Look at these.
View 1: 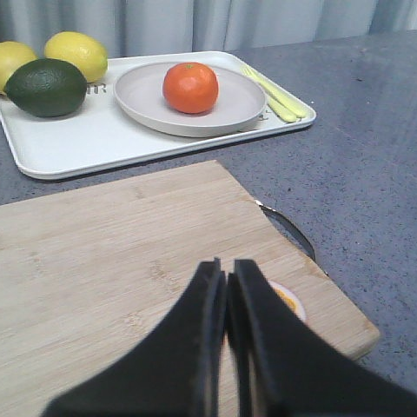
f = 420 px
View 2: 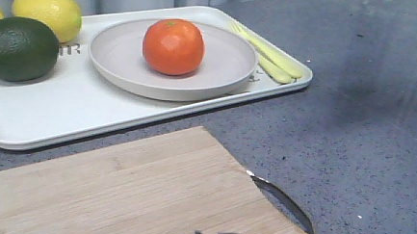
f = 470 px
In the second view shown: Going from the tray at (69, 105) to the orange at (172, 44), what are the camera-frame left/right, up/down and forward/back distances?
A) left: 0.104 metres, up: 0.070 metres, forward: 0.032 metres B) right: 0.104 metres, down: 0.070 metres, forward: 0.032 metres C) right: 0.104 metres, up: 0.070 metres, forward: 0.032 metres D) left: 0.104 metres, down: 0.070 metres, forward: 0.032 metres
C
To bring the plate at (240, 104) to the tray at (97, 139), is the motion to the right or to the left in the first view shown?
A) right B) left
B
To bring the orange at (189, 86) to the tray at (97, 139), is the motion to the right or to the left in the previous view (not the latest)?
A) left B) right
A
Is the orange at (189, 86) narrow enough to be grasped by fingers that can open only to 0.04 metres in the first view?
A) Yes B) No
B
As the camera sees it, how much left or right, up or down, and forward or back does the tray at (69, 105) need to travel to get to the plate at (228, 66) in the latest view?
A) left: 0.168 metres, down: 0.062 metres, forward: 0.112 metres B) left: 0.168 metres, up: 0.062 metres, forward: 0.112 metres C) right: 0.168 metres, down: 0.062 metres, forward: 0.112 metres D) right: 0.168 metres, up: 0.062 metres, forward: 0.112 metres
D
